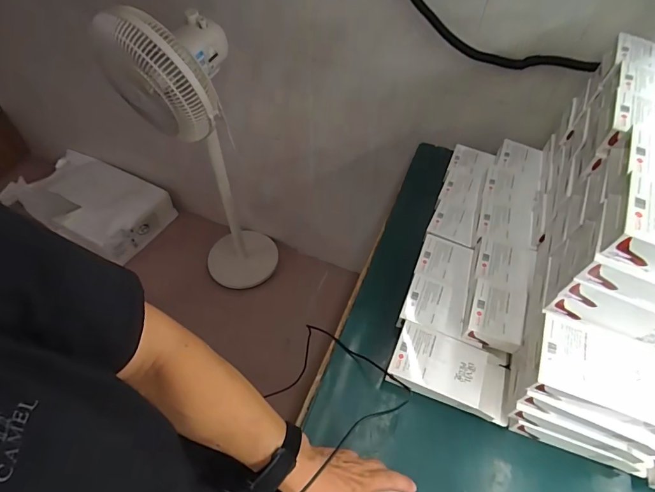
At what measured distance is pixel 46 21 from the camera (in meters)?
1.48

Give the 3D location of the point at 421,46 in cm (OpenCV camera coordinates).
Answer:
(24.8, -52.6, 104.8)

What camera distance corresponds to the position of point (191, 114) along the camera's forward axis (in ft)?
2.66

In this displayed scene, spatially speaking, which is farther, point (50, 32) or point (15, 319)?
point (50, 32)

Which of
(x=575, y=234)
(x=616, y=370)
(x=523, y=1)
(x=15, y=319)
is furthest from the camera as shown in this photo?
(x=523, y=1)

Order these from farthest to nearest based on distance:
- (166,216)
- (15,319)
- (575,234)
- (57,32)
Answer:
(166,216) > (57,32) > (575,234) > (15,319)

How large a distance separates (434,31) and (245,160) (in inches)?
31.03

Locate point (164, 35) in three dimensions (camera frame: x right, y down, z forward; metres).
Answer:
(-0.303, -0.391, 0.739)

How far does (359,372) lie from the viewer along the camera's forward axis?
24.93 inches

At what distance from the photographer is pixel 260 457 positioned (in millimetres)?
414

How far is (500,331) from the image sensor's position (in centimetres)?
60.3

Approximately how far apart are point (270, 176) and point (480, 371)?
1085 millimetres

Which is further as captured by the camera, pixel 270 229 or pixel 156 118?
pixel 270 229

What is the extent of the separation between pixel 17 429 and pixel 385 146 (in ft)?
3.84

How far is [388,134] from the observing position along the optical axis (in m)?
1.22

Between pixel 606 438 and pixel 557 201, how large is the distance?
0.36m

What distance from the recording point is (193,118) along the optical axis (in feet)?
2.69

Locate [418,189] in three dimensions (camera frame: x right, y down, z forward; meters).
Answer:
(0.210, -0.130, 0.920)

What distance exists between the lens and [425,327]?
64.8 centimetres

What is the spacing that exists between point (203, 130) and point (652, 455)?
0.92m

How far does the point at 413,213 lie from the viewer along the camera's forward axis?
0.91 metres

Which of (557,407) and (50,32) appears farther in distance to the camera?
(50,32)

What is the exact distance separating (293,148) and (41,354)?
1.23 meters
